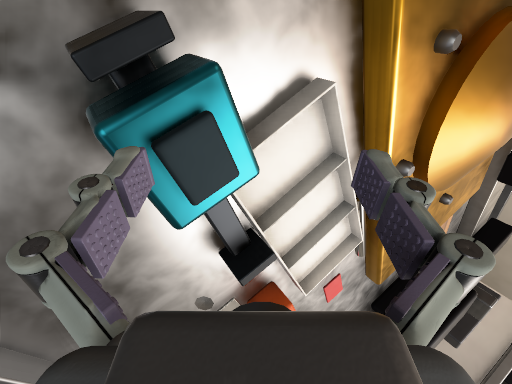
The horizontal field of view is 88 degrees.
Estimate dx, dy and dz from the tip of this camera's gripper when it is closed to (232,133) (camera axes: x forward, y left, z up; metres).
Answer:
(0.038, 0.015, 0.025)

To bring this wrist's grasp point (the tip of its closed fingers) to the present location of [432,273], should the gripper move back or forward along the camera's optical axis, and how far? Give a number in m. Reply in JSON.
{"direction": "back", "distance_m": 0.062}

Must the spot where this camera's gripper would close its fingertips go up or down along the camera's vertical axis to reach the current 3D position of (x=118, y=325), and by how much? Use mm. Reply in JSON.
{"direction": "down", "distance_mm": 49}

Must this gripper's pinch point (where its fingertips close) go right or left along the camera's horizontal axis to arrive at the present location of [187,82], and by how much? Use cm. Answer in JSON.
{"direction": "left", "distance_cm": 3.7}

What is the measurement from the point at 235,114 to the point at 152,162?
0.060m

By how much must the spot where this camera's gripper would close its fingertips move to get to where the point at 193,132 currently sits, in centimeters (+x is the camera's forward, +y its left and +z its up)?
(1.3, 3.5, 2.0)

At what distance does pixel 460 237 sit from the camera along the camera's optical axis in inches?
3.42

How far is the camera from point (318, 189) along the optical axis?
0.383 meters

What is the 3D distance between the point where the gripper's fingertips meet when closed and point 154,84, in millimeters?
75

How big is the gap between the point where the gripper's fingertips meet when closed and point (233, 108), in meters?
0.052

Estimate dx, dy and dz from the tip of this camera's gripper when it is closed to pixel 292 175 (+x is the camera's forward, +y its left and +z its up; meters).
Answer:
(0.197, -0.047, 0.007)

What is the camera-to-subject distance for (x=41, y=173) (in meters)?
0.189

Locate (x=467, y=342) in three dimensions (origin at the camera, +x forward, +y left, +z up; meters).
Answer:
(1.479, -1.173, -0.835)

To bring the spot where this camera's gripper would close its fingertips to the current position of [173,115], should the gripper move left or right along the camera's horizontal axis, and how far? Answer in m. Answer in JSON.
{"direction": "left", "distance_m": 0.045}

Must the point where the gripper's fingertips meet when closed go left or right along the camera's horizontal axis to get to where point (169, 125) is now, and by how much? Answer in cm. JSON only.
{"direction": "left", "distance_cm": 4.8}

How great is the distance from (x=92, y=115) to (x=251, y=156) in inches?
3.99

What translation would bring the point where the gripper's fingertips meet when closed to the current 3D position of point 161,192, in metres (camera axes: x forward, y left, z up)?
(0.030, 0.059, -0.014)

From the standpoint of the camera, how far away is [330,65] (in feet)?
0.948

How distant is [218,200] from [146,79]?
9.2cm

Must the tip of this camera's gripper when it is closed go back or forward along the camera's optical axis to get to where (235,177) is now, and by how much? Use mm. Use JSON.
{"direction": "forward", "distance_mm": 47}
